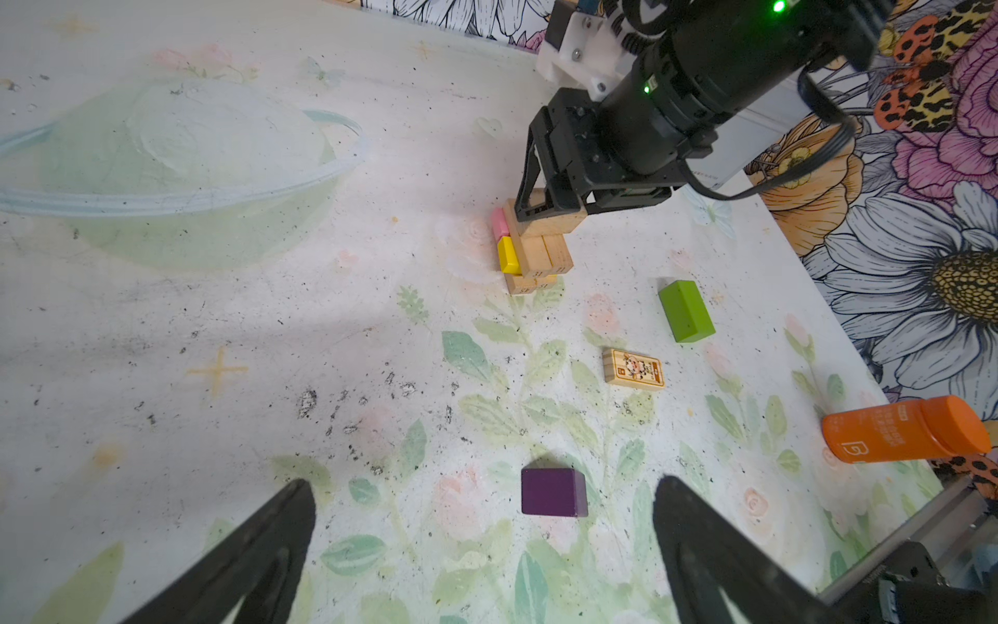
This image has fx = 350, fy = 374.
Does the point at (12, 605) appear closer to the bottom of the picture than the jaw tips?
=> yes
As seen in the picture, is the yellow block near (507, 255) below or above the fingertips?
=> above
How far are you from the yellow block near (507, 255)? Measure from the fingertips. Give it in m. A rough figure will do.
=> 0.25
